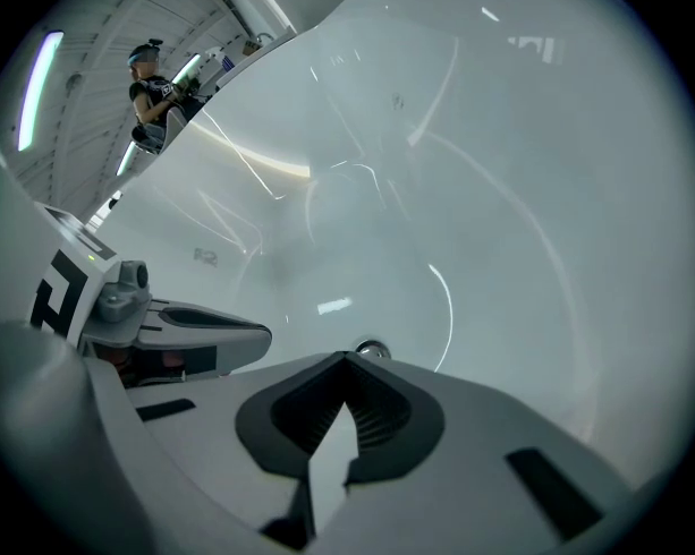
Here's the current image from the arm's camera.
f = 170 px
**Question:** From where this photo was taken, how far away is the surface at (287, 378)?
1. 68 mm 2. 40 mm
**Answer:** 1

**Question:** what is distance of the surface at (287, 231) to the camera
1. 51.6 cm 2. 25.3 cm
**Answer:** 1

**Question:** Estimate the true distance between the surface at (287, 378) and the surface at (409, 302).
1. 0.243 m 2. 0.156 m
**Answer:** 1

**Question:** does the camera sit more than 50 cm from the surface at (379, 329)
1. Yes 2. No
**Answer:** 2

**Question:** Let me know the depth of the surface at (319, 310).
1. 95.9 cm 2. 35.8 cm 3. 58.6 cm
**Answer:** 2

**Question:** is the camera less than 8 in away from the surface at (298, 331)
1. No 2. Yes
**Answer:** 1

